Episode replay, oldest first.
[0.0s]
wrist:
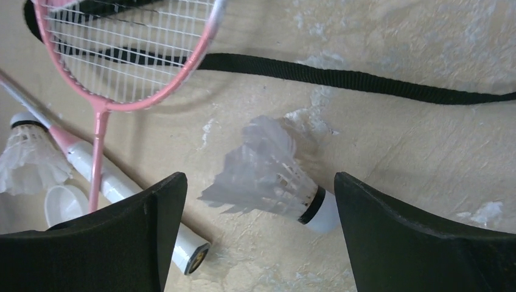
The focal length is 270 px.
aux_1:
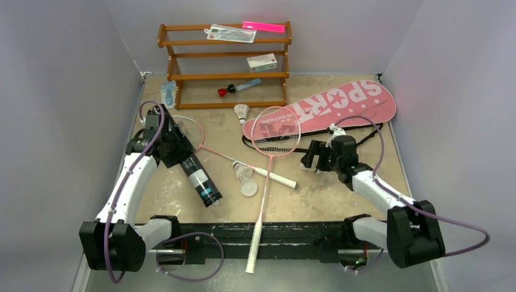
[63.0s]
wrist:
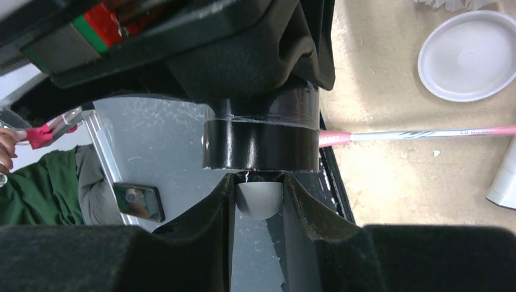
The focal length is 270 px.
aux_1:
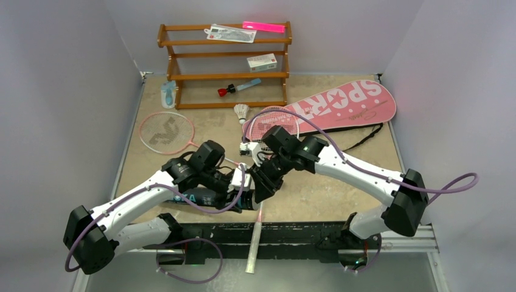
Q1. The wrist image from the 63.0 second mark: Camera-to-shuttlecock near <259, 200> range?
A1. 130 millimeters

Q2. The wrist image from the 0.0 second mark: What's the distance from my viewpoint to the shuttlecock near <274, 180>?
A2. 155 millimeters

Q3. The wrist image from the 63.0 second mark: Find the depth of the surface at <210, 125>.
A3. 129 millimeters

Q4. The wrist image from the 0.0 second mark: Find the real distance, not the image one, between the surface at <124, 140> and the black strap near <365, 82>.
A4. 213 millimeters

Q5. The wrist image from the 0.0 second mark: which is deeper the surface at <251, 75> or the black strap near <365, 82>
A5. the surface at <251, 75>

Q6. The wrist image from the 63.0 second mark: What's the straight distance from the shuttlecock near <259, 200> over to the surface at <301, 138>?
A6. 37 millimeters

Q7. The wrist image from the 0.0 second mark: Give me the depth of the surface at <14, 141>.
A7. 256 millimeters

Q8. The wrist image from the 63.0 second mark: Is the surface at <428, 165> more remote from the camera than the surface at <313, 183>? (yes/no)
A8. no

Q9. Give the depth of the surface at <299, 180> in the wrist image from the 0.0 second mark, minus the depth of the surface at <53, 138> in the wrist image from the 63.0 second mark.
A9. -590 millimeters

